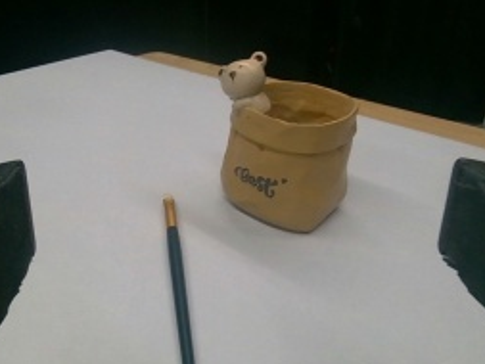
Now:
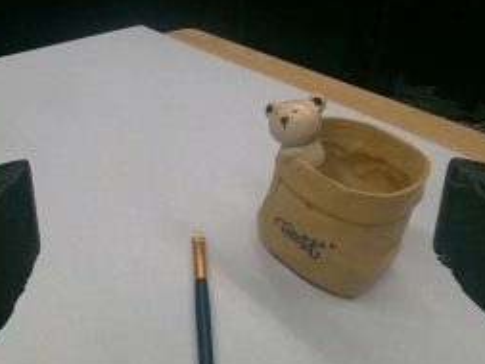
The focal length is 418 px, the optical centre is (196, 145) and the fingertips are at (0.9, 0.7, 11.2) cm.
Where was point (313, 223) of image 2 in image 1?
[265, 163]
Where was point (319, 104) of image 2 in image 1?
[260, 60]
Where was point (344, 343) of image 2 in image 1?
[302, 265]
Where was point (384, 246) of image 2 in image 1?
[329, 178]
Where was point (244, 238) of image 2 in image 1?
[211, 198]
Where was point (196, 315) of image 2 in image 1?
[169, 256]
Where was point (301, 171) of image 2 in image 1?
[251, 117]
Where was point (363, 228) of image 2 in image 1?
[307, 158]
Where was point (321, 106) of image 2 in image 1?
[262, 62]
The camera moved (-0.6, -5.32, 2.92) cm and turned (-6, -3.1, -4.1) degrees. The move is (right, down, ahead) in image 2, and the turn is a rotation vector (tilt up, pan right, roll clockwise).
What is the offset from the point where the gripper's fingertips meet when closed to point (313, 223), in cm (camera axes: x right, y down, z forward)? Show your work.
In image 1: (265, 163)
Lens distortion: small
With the camera's turn undone = (265, 163) rotated by (6, 3.1, 4.1) degrees = (289, 125)
Parallax in y = 125 - 223 = -98 px
Pixels from centre = 125 - 145 = -20 px
Depth = (focal length * move down - pixels from centre * move ahead) / parallax = (418 * (-5.32) - (-20) * 2.92) / (-98) = (-2223.76 - (-58.4)) / (-98) = -2165.36 / (-98) = 22.1 cm
Right of the camera = (x - centre x) * depth / focal length = (313 - 196) * 22.1 / 418 = 6.2 cm
Down from the camera = (y - centre y) * depth / focal length = (223 - 145) * 22.1 / 418 = 4.1 cm
From the fingertips = (right, down, depth) - fingertips = (6.2, 4.1, 22.1) - (0.9, 0.7, 11.2) = (5.3, 3.4, 10.9) cm
Would closing now pinch that exact spot? no
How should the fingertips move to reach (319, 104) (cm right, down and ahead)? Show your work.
In image 1: (260, 60)
Lens distortion: small
With the camera's turn undone = (260, 60) rotated by (6, 3.1, 4.1) degrees = (293, 18)
Parallax in y = 18 - 104 = -86 px
Pixels from centre = 18 - 145 = -127 px
Depth = (focal length * move down - pixels from centre * move ahead) / parallax = (418 * (-5.32) - (-127) * 2.92) / (-86) = (-2223.76 - (-370.84)) / (-86) = -1852.92 / (-86) = 21.5 cm
Right of the camera = (x - centre x) * depth / focal length = (319 - 196) * 21.5 / 418 = 6.3 cm
Down from the camera = (y - centre y) * depth / focal length = (104 - 145) * 21.5 / 418 = -2.1 cm
From the fingertips = (right, down, depth) - fingertips = (6.3, -2.1, 21.5) - (0.9, 0.7, 11.2) = (5.4, -2.8, 10.3) cm
Would closing now pinch that exact spot? no
